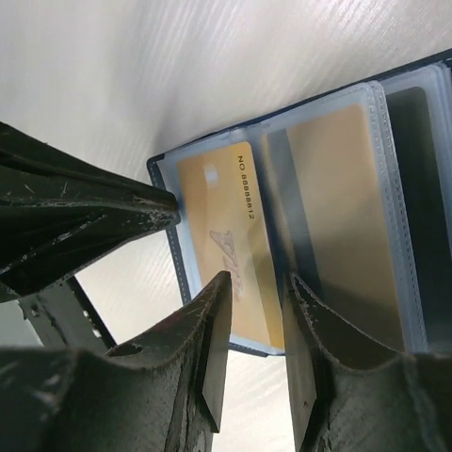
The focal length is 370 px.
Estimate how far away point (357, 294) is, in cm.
12.2
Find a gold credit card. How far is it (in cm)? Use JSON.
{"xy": [219, 184], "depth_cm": 15.7}
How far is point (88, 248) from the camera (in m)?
0.173
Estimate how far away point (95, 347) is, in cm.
30.4
